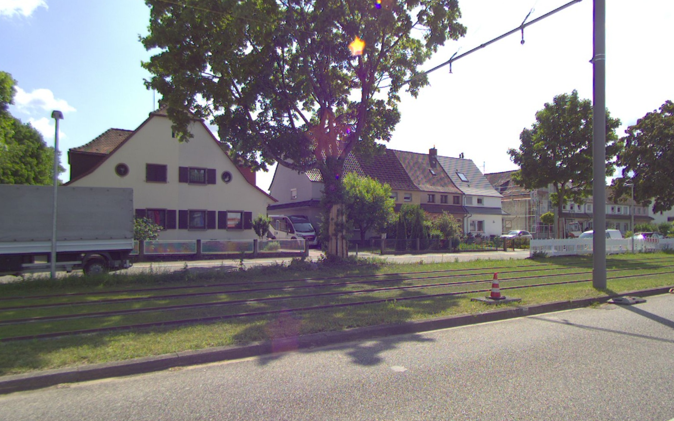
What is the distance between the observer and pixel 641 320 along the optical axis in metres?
7.25

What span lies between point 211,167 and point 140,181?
180 inches

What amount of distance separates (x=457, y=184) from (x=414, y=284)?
39.0 metres

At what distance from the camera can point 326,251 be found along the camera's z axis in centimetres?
1767

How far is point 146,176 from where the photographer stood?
26409 millimetres

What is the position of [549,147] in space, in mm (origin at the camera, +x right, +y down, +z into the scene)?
(12738, -3657, 25977)

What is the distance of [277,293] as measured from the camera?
381 inches

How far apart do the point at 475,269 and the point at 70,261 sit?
1366cm

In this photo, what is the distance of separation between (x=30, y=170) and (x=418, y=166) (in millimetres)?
37815

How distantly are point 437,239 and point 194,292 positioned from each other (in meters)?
24.5

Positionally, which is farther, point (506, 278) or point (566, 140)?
point (566, 140)

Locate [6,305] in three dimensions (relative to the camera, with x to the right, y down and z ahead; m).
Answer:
(-6.47, 1.79, 8.05)

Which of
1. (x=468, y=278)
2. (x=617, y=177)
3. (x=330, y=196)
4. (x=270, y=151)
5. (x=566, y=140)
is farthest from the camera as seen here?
(x=617, y=177)

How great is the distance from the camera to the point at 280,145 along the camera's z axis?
17.1 meters

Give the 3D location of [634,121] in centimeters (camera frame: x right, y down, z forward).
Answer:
(2514, -724, 3692)

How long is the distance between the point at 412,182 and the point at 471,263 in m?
26.8

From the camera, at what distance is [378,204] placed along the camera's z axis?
117ft

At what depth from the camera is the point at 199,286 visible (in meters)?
10.9

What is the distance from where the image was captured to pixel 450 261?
18.7 m

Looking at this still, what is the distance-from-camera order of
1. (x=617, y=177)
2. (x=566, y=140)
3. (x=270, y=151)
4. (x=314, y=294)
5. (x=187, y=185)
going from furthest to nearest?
(x=617, y=177) > (x=187, y=185) > (x=566, y=140) > (x=270, y=151) > (x=314, y=294)

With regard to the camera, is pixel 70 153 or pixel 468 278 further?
pixel 70 153

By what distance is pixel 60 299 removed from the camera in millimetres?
8863

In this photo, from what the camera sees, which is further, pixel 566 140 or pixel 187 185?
pixel 187 185
